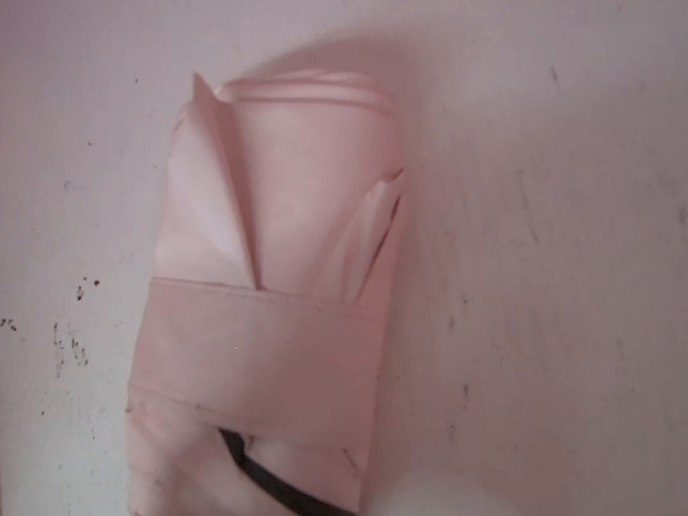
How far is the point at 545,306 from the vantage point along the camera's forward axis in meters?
0.12

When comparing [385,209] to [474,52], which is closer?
[385,209]

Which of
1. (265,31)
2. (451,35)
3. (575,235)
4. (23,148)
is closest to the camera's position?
(575,235)

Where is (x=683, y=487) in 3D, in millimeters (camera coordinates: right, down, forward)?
(76, 49, 108)

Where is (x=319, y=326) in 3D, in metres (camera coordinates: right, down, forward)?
(-0.006, 0.015, 0.100)

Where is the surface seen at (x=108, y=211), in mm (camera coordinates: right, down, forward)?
(-101, -18, 175)

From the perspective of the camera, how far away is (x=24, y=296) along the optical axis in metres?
0.18

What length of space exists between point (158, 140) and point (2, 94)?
11.5cm

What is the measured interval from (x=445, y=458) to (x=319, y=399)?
0.04 metres

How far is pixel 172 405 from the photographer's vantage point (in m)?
0.10

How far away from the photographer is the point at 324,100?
0.11m

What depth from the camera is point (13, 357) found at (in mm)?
174

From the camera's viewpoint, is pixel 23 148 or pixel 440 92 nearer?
pixel 440 92

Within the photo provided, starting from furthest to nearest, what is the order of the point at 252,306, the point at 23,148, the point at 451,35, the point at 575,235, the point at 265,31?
the point at 23,148, the point at 265,31, the point at 451,35, the point at 575,235, the point at 252,306

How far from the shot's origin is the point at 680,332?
116mm

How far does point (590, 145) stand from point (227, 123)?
9.6cm

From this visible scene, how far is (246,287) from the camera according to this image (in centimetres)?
9.9

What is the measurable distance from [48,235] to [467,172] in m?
0.18

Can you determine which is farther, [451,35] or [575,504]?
[451,35]

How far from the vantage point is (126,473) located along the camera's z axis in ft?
0.48

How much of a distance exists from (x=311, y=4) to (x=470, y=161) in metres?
0.08

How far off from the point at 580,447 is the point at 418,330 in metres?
0.05

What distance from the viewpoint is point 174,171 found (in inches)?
4.12
